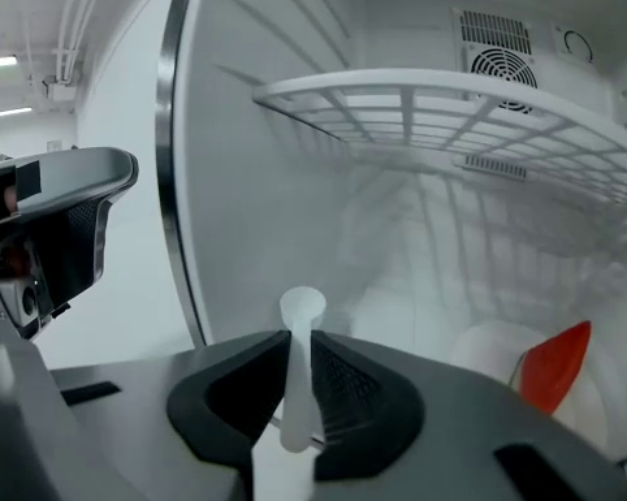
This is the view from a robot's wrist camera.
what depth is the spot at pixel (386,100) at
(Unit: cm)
Maybe 9.4 cm.
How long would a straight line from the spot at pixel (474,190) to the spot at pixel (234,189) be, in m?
Approximately 0.241 m.
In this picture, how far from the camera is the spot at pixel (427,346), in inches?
Looks like 6.1 in.
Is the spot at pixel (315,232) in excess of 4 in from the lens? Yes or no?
yes
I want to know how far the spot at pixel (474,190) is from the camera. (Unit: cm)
About 18.2 cm.
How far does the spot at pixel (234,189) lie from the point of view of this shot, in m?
0.089 m from the camera.
